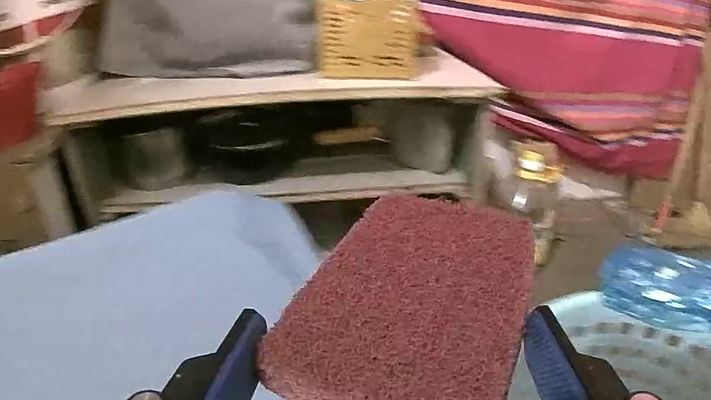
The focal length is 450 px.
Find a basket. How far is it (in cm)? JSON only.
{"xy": [363, 37], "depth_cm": 66.2}
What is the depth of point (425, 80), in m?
0.706
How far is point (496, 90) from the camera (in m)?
0.691
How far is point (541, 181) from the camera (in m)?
1.012
